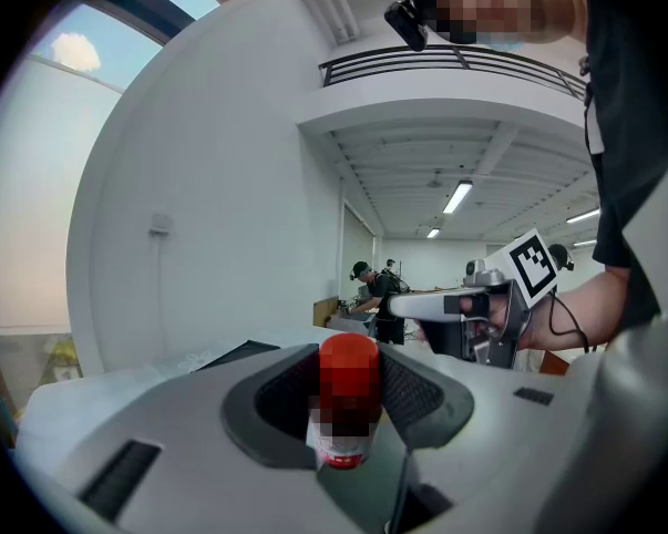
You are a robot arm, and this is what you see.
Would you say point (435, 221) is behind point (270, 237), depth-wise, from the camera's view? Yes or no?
Yes.
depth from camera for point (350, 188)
2.6 m.
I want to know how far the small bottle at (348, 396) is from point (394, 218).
4.8 m.
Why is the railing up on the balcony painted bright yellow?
The balcony railing isn't yellow; it's dark, close to black.
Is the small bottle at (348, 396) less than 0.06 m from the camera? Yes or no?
No.
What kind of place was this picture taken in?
A white-walled indoor workspace
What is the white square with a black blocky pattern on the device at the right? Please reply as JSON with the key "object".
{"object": "fiducial marker"}
